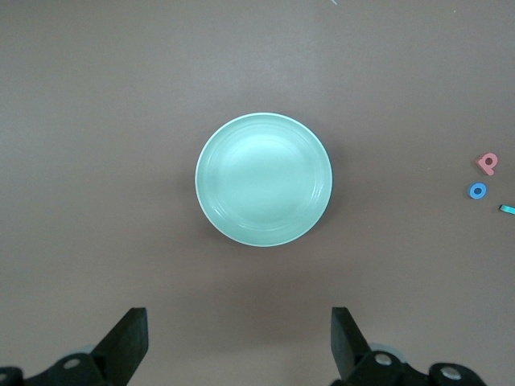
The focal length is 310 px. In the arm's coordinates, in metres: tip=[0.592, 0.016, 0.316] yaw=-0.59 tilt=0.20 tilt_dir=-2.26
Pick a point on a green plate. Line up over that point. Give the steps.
Green plate: at (263, 176)
Where the gripper would land: (256, 178)
Error right in the image: about 0.010 m
Error up in the image: about 0.003 m
Image right, in the arm's axes = (cos(yaw), sin(yaw)) = (cos(-0.59), sin(-0.59)) = (0.831, -0.556)
Image up, in the arm's axes = (-sin(yaw), cos(yaw)) = (0.556, 0.831)
Move = error right * image right + error up * image up = 0.010 * (0.831, -0.556) + 0.003 * (0.556, 0.831) = (0.010, -0.003) m
Goal = tip + move = (0.592, 0.016) + (0.010, -0.003) = (0.602, 0.013) m
Length of the move = sqrt(0.010^2 + (-0.003)^2) = 0.010 m
Lined up to begin with (within 0.02 m)? 0.010 < 0.02, so yes
